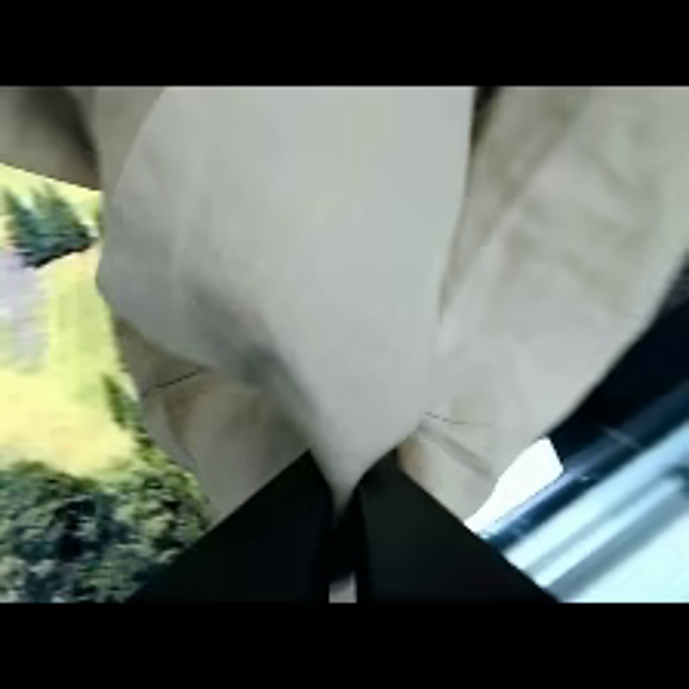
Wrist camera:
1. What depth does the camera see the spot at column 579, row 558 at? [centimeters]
From the viewpoint of this photo, the spot at column 579, row 558 is 40.0 centimetres away.
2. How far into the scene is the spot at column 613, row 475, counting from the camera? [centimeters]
The spot at column 613, row 475 sits 40.3 centimetres from the camera.
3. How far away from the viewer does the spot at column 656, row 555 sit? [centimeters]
The spot at column 656, row 555 lies at roughly 41.9 centimetres from the camera.
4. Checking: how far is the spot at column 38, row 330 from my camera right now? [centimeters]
Looking through the camera, the spot at column 38, row 330 is about 31.0 centimetres away.
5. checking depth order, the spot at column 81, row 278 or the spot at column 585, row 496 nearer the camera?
Of the two, the spot at column 81, row 278 and the spot at column 585, row 496, the one nearest the camera is the spot at column 81, row 278.
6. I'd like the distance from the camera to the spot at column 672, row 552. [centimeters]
The spot at column 672, row 552 is at a depth of 42.2 centimetres.
